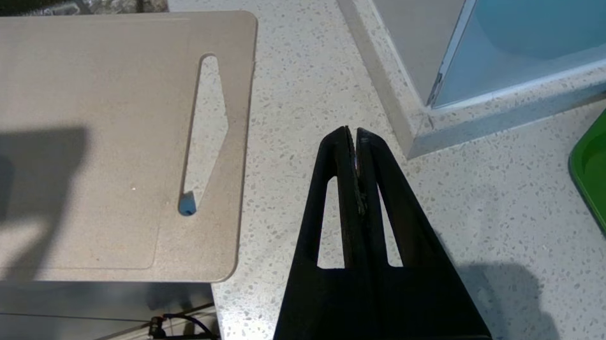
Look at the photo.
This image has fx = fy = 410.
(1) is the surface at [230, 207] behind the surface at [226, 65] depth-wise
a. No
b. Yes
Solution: a
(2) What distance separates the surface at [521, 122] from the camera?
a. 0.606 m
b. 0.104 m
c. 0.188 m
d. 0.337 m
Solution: d
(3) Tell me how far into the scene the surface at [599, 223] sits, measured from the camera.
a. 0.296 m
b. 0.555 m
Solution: a
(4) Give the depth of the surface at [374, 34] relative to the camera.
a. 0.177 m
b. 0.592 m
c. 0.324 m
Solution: c
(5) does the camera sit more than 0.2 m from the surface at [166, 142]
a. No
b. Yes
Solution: b
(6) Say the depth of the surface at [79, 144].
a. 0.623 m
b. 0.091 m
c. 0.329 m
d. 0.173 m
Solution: c
